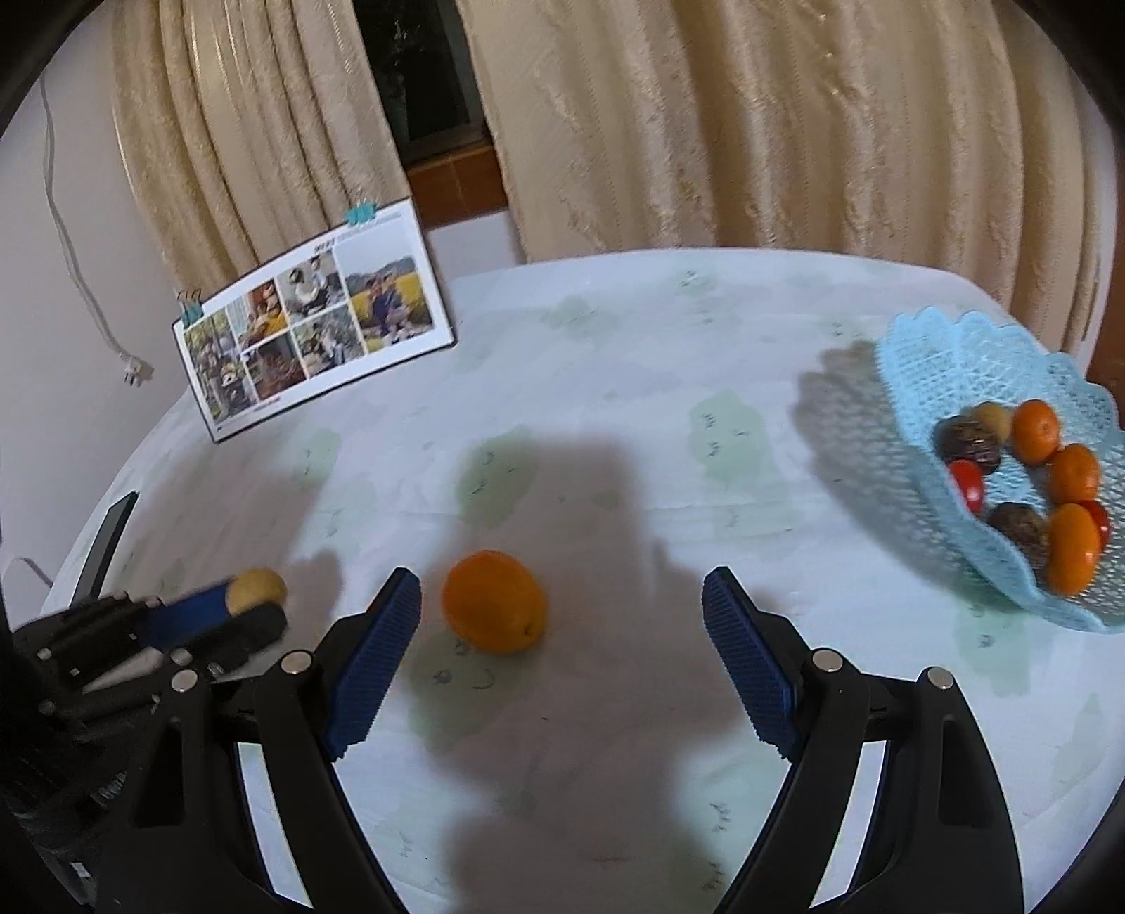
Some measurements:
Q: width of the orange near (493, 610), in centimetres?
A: 4.2 centimetres.
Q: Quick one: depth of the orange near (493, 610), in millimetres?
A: 143 millimetres.
